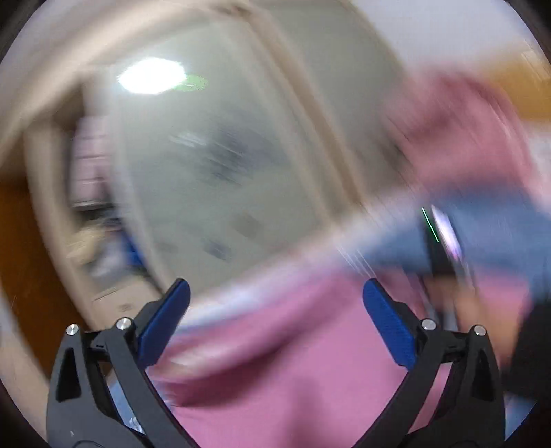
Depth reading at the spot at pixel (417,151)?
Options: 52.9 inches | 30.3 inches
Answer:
30.3 inches
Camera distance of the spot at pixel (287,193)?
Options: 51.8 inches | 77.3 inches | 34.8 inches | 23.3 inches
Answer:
34.8 inches
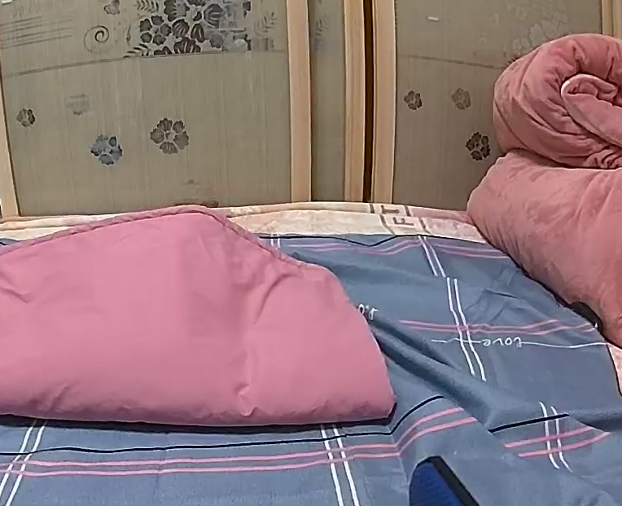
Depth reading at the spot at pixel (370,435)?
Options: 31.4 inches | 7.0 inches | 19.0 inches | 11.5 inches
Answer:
19.0 inches
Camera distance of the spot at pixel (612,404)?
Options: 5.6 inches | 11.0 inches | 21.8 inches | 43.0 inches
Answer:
21.8 inches
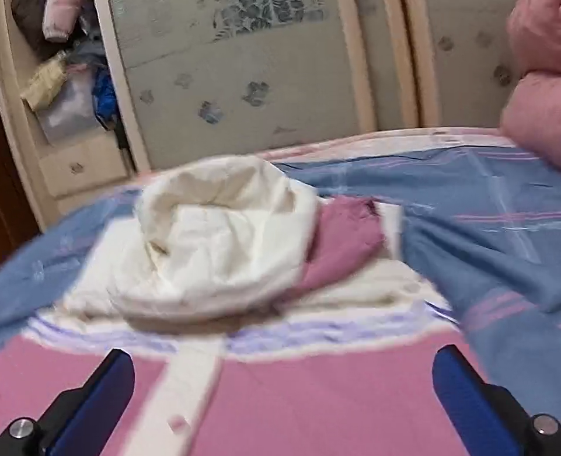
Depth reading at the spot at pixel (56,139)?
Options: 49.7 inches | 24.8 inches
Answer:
49.7 inches
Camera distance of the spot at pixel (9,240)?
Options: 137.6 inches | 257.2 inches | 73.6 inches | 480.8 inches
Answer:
73.6 inches
